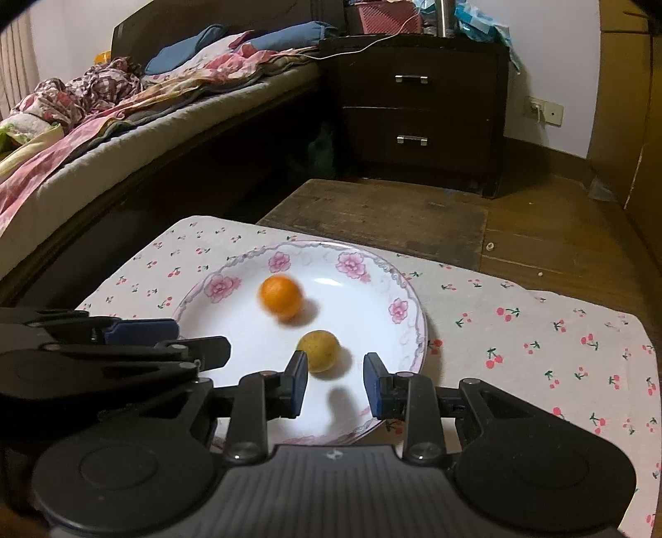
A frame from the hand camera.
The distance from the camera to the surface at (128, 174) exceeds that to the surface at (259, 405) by 11.1 in.
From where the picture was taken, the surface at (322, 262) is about 10.4 in away.
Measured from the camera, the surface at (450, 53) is 24.0 in away.
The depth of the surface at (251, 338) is 9.0 in.
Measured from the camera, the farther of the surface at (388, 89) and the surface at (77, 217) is the surface at (388, 89).
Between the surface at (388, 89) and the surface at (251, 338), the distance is 33.1 in.
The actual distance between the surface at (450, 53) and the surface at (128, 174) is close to 32.1 in.
